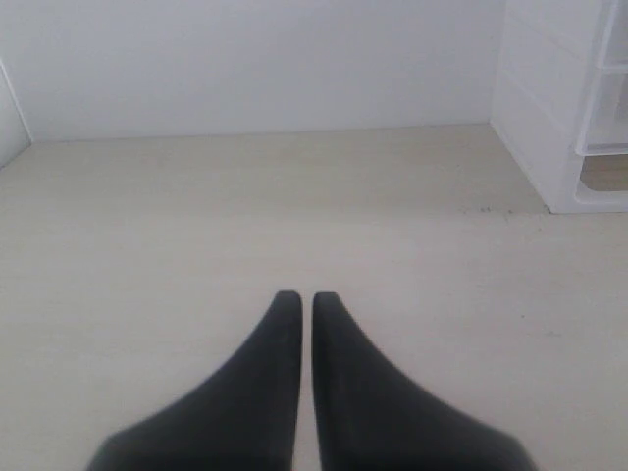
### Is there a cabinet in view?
Yes.

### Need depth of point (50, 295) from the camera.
37 cm.

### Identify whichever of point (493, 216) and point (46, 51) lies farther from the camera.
Point (46, 51).

